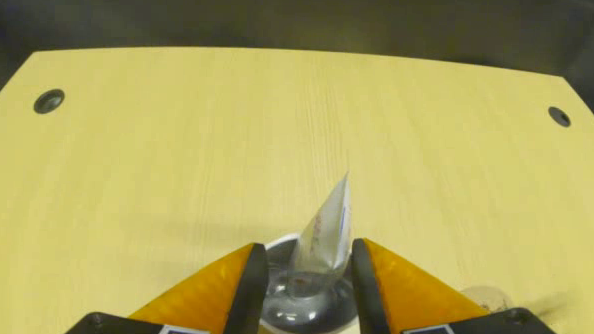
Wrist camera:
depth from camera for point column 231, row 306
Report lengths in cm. Somewhere near 10.1cm.
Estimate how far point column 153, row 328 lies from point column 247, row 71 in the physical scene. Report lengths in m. My estimate is 0.438m.
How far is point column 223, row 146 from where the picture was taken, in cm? Estimated at 36.8cm.
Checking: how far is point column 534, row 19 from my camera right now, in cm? Approximately 40.4cm.
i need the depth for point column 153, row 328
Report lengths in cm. Close to 7.7cm.
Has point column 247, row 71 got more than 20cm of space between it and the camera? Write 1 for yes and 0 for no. 1
